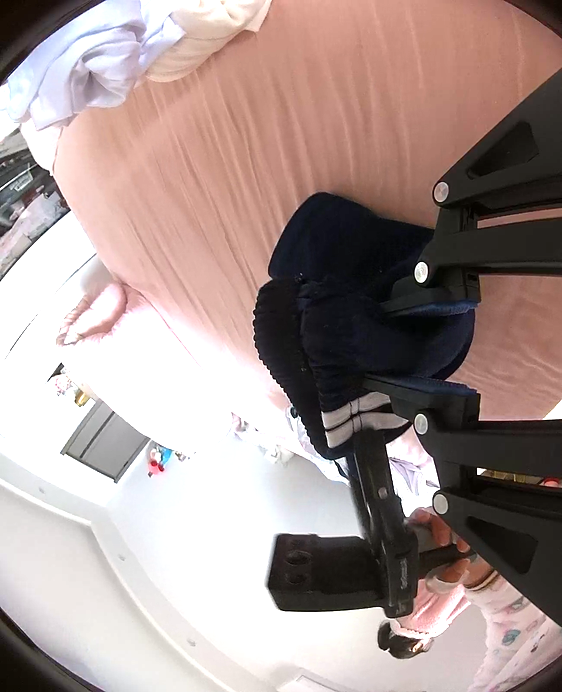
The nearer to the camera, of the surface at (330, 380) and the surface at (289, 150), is the surface at (330, 380).
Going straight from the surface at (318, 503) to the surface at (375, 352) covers 229cm.
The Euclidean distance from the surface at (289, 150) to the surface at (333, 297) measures 14cm.
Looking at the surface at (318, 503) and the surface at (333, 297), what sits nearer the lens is the surface at (333, 297).
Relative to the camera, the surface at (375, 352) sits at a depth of 10cm.
